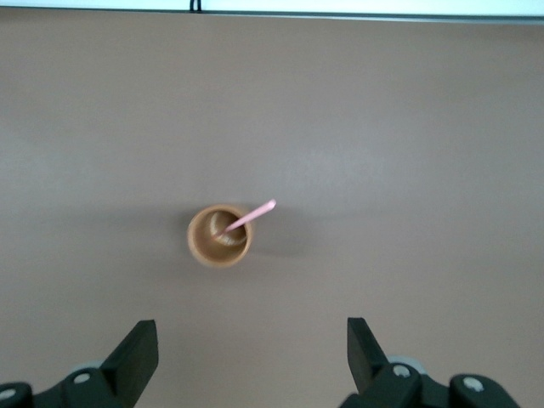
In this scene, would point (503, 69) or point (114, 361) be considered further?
point (503, 69)

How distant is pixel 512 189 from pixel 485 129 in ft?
0.359

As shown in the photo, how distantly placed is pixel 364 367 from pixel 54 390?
104mm

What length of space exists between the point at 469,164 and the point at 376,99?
0.621 feet

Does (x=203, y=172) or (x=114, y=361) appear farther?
(x=203, y=172)

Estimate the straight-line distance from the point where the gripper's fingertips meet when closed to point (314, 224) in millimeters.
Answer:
394

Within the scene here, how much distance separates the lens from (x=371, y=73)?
1.759 feet

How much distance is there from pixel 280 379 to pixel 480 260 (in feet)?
1.300

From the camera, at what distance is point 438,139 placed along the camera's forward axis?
54.1cm

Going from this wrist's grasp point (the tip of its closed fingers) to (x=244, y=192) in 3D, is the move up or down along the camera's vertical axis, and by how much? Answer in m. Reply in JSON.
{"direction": "up", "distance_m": 0.081}

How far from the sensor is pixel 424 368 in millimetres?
560

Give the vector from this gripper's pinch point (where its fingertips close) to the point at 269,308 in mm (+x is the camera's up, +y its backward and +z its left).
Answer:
(-116, -393, -2)

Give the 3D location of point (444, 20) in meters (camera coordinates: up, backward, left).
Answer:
(0.301, -0.531, -0.277)

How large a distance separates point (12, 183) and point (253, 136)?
1.355 feet

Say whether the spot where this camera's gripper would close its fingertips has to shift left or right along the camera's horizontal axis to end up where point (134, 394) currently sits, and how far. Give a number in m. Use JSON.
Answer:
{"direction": "left", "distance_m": 0.043}

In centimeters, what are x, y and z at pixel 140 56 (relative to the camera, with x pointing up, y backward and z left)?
(24.4, -53.5, 21.9)

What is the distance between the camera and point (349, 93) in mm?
538

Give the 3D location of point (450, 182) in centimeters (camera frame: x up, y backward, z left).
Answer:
(3.8, -54.5, -29.3)

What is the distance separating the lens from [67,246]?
55.2 centimetres

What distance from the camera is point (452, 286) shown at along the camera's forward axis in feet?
1.819

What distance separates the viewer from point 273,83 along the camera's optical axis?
537mm

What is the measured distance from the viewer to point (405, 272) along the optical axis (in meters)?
0.553

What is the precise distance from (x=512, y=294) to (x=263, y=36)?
0.602 meters

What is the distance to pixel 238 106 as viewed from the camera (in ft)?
1.769

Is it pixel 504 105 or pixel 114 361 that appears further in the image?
pixel 504 105
